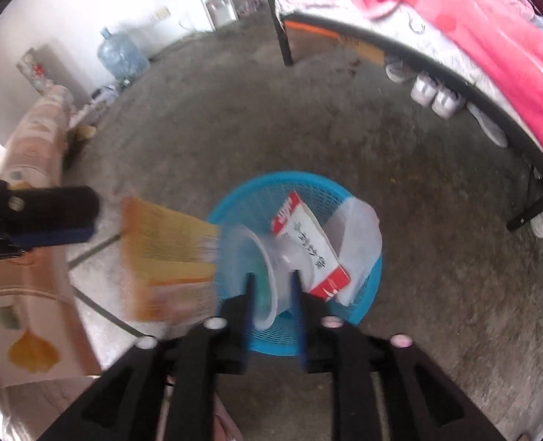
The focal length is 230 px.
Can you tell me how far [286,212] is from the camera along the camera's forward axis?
1.235ft

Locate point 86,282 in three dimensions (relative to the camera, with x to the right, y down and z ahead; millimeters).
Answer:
(-673, 220, 609)

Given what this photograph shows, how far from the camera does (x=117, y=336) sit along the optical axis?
51.7 cm

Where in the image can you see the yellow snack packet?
[169,261]

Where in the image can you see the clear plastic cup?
(262, 268)

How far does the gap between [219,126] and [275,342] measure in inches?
27.38

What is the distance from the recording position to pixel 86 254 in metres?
0.65

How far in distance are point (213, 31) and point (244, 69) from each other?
884mm

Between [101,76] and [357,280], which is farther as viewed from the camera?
[101,76]

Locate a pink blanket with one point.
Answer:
[497, 34]

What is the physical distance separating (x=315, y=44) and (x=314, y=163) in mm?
778

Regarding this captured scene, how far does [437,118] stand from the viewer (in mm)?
593

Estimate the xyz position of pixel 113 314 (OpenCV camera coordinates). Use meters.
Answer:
(-0.493, 0.289, 0.546)

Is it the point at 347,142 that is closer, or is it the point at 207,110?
the point at 347,142

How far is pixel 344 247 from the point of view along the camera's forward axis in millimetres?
308

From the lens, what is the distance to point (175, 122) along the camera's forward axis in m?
0.81

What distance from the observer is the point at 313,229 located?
1.087 feet

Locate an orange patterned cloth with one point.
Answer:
(24,276)

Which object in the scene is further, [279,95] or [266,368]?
[279,95]

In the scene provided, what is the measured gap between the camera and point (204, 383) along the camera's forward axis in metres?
0.05

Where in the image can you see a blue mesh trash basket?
(363, 298)

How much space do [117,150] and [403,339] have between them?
1139mm
